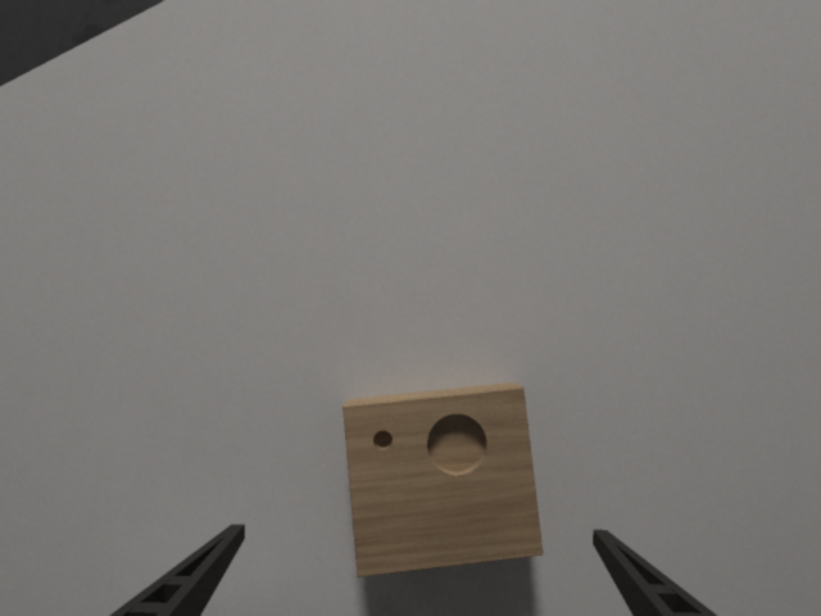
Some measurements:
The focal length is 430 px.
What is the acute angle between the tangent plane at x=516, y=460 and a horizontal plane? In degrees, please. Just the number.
0
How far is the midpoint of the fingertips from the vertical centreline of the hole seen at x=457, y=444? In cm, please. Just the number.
2.3
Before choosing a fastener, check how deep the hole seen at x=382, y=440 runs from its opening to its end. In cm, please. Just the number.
0.4
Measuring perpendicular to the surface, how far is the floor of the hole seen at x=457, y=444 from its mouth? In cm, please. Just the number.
0.4
